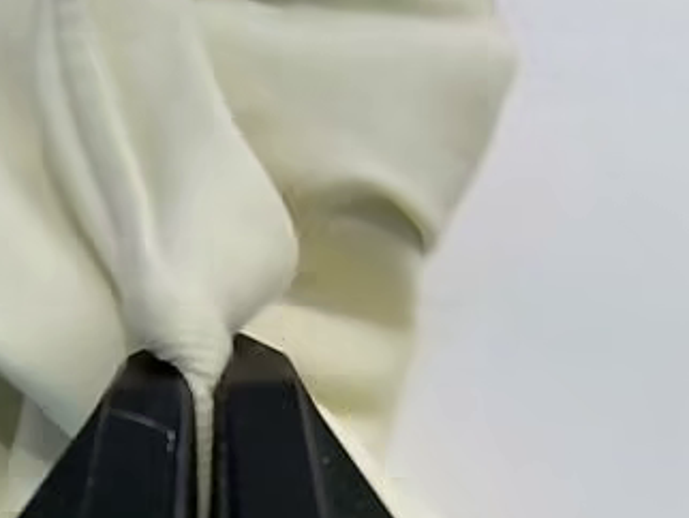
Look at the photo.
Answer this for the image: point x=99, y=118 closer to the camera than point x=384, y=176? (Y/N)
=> Y
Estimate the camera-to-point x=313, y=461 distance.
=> 0.067 m.
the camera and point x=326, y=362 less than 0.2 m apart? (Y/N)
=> Y
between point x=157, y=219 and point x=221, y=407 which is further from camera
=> I think point x=157, y=219.
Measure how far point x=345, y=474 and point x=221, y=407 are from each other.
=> Straight line: 0.016 m.
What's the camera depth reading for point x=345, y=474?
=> Estimated at 0.068 m.
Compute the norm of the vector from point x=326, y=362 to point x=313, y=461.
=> The distance is about 0.056 m.
